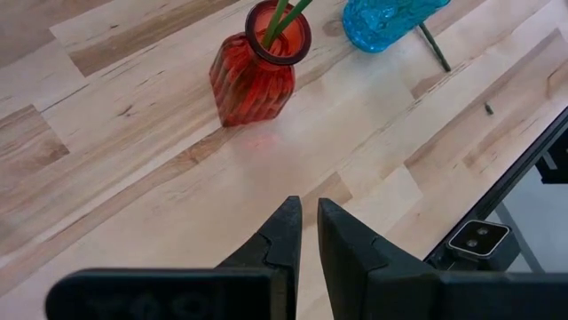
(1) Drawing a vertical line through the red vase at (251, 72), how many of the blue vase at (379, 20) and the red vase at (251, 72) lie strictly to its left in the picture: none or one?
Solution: none
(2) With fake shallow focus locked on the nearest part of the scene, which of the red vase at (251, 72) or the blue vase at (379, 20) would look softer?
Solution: the blue vase
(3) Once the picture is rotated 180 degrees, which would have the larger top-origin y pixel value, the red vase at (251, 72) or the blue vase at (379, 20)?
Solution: the blue vase
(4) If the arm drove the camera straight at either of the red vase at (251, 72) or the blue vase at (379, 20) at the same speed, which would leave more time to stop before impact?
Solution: the blue vase
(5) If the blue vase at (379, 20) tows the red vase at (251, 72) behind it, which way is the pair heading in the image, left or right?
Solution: right
